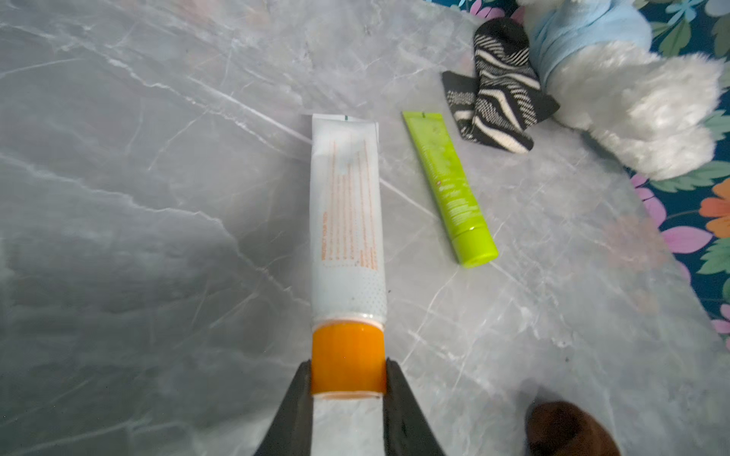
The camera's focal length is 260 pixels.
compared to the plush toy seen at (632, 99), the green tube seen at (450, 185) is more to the left in this shot.
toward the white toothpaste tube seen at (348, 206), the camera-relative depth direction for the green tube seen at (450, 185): closer
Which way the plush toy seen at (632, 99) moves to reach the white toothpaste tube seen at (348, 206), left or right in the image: left.
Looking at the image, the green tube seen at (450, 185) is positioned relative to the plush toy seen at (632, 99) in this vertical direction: down.
